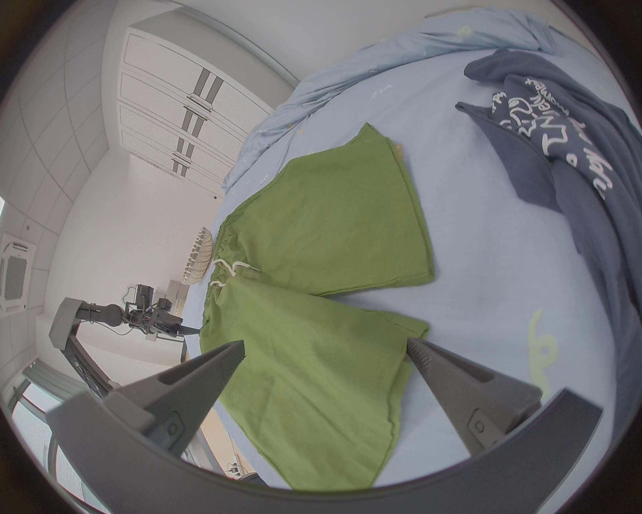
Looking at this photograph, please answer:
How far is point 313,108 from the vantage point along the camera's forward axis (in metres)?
0.484

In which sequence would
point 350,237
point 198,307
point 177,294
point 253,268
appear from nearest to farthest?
1. point 350,237
2. point 253,268
3. point 198,307
4. point 177,294

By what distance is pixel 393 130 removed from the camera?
19.1 cm

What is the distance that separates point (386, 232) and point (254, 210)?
0.342m

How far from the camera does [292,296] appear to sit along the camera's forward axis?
155 millimetres

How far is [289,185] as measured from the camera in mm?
323

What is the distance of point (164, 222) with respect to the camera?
6.762ft

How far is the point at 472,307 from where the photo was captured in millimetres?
85

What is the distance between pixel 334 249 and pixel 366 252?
4.0 cm

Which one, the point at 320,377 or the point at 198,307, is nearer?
the point at 320,377

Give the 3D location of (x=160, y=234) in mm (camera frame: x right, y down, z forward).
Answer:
(-2463, -355, 2073)

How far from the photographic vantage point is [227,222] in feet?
1.615

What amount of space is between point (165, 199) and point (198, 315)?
9.319ft

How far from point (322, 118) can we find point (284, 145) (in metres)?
0.194

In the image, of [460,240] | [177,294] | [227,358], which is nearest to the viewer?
[227,358]

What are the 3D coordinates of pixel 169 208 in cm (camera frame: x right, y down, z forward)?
(-230.4, -73.8, 206.6)

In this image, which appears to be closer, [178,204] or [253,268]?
[253,268]

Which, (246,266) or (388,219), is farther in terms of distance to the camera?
(246,266)

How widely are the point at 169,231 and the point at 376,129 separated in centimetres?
312.0

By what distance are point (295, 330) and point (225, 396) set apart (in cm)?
20.8

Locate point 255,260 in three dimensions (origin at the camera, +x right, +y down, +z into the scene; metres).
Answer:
(-0.117, 0.006, 0.301)

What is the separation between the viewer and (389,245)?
0.454 feet

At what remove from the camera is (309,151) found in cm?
35.4
